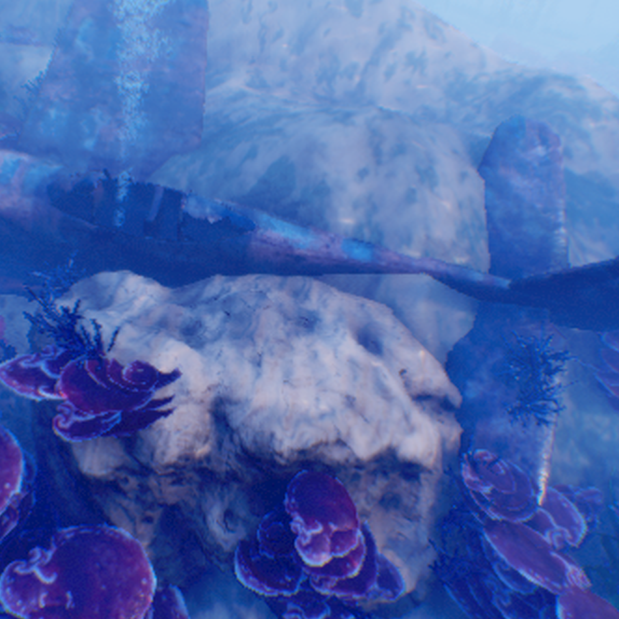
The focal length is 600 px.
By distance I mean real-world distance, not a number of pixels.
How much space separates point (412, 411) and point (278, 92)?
23.4ft

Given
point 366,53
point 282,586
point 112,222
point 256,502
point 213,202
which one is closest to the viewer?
point 282,586

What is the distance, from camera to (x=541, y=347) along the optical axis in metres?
7.12

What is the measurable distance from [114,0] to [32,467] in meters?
7.75

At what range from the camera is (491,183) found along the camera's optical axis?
26.6ft

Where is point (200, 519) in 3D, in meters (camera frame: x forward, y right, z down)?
(5.26, -1.00, 1.88)

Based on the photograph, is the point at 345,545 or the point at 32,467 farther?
the point at 32,467

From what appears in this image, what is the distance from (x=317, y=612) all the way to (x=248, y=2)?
11088 millimetres

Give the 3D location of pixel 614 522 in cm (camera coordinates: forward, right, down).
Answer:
(717, 338, 241)

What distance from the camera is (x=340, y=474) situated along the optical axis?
5505mm

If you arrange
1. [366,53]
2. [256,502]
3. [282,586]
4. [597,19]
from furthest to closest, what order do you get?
[597,19], [366,53], [256,502], [282,586]

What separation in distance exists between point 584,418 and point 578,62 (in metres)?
28.6

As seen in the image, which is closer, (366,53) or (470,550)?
(470,550)

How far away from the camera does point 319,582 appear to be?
199 inches

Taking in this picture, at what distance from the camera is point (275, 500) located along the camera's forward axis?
17.8ft

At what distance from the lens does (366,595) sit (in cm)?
551

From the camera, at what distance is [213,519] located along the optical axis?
17.0 ft

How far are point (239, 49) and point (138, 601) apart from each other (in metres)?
10.2

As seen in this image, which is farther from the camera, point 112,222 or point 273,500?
point 112,222

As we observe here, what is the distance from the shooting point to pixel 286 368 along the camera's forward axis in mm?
5612

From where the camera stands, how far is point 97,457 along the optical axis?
16.2ft

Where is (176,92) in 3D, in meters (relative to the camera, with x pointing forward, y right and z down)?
(9.21, -2.14, -3.42)

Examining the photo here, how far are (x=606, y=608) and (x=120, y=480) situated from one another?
4467 mm
